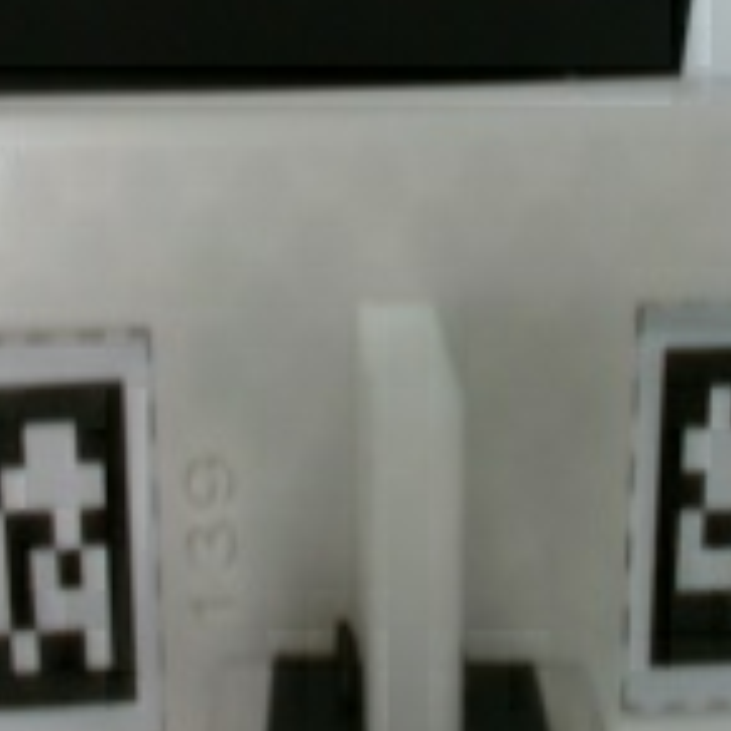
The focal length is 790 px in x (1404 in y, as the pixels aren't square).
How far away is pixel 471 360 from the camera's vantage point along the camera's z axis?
0.261 ft

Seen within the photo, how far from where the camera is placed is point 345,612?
0.272 feet

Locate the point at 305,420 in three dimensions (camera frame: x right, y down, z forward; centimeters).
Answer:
(-0.6, 0.3, 8.0)

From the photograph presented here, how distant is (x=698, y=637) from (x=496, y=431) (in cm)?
2.5

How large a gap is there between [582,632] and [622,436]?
13 mm

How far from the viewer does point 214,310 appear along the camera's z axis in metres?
0.078

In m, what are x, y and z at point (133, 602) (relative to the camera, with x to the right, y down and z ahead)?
(-0.024, 0.014, 0.082)

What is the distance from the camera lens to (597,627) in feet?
0.277

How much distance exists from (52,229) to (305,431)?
27mm

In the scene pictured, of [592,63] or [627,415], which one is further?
[592,63]

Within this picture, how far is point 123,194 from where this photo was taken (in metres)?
0.076

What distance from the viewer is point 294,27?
0.135 metres

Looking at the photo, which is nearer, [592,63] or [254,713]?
[254,713]

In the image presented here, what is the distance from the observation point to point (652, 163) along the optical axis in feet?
0.254

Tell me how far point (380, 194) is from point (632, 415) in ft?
0.094

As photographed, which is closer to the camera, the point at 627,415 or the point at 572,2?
the point at 627,415

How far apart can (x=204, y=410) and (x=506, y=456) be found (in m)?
0.031

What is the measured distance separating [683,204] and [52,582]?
66 millimetres

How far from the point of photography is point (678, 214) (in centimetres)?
7.8

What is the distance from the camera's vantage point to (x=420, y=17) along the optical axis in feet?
0.465

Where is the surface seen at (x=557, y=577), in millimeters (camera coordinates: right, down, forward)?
(20, 12, 84)
